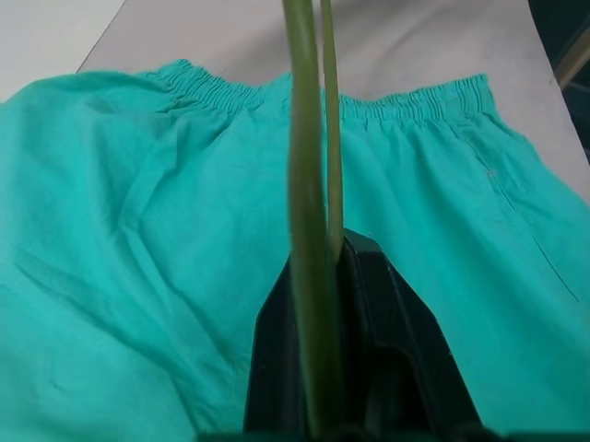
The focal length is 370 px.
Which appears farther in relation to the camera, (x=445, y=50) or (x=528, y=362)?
(x=445, y=50)

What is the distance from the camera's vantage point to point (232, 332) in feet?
0.531

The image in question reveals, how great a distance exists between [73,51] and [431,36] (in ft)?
0.983

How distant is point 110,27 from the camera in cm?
30.0

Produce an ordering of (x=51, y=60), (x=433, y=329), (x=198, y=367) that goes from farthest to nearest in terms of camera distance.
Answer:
(x=51, y=60)
(x=198, y=367)
(x=433, y=329)

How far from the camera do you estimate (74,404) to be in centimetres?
14.4

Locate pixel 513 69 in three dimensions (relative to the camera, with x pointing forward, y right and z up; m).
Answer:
(0.302, 0.185, 0.129)

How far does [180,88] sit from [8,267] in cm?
14.5

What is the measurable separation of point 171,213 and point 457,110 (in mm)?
190

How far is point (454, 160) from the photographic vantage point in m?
0.214

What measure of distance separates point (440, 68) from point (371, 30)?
7.1 cm

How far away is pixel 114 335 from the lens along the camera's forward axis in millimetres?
156

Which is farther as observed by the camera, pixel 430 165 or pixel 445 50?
pixel 445 50

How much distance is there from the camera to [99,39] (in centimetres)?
29.1

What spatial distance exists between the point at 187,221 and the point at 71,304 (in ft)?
0.207

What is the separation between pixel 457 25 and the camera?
0.332m

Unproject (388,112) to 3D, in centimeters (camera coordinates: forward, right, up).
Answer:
(23.6, 6.1, 7.1)

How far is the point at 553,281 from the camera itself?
183 mm

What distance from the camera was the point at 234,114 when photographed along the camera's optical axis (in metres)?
0.233

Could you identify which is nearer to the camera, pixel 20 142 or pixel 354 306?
pixel 354 306

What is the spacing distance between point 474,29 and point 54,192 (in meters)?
0.362

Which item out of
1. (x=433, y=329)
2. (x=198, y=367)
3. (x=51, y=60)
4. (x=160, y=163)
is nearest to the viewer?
(x=433, y=329)

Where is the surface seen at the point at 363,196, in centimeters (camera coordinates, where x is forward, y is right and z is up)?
(19.9, 3.8, 1.4)
